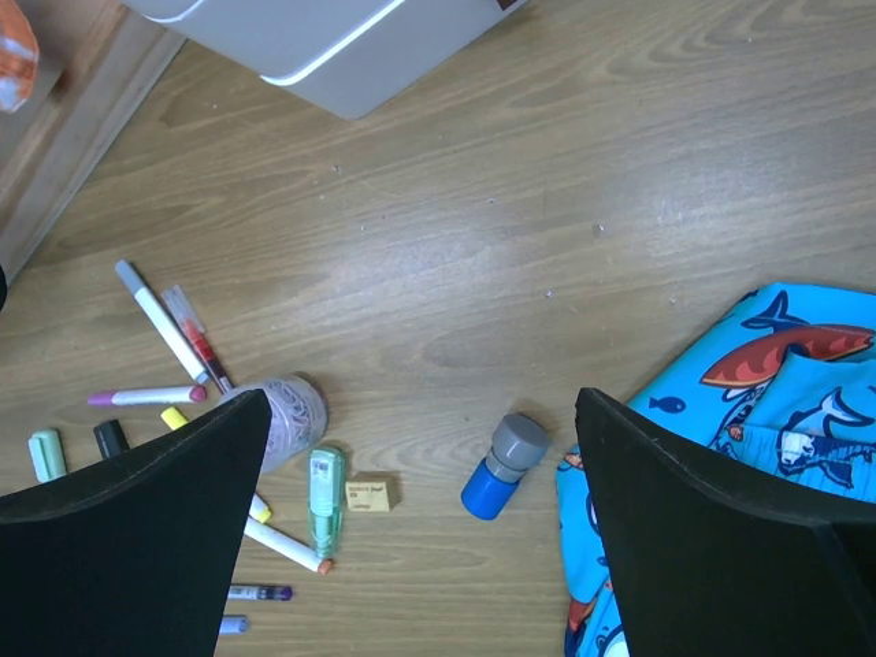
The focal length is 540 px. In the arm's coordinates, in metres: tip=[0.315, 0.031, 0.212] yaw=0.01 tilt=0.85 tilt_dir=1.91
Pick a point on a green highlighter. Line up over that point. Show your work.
Green highlighter: pixel (326, 459)
Spot straight below the gripper: (543, 336)
Gap right in the picture ~ -0.152 m
Gap up in the picture ~ -0.089 m
Picture right, in the arm's axes = (cos(yaw), sin(yaw)) = (cos(0.01), sin(0.01)) = (1.000, 0.010)
Picture up, in the arm's axes = (-sin(yaw), cos(yaw)) = (-0.010, 1.000)
Move = gap right * picture right + gap up * picture up = -0.152 * (1.000, 0.010) + (-0.089) * (-0.010, 1.000) = (-0.151, -0.091) m
Target = tip + move = (0.315, 0.031) + (-0.151, -0.091) = (0.164, -0.060) m
Distance to move = sqrt((-0.151)**2 + (-0.091)**2) = 0.176 m
Lined up before the move (within 0.02 m)? 0.176 >= 0.02, so no
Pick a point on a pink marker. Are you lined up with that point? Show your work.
Pink marker: pixel (189, 393)
Spot straight below the gripper: (543, 336)
Gap right in the picture ~ -0.274 m
Gap up in the picture ~ -0.048 m
Picture right, in the arm's axes = (cos(yaw), sin(yaw)) = (cos(0.01), sin(0.01)) = (1.000, 0.010)
Picture up, in the arm's axes = (-sin(yaw), cos(yaw)) = (-0.010, 1.000)
Move = gap right * picture right + gap up * picture up = -0.274 * (1.000, 0.010) + (-0.048) * (-0.010, 1.000) = (-0.274, -0.051) m
Target = tip + move = (0.315, 0.031) + (-0.274, -0.051) = (0.041, -0.020) m
Distance to move = sqrt((-0.274)**2 + (-0.051)**2) = 0.279 m
Lined up (within 0.02 m)? 0.279 >= 0.02, so no
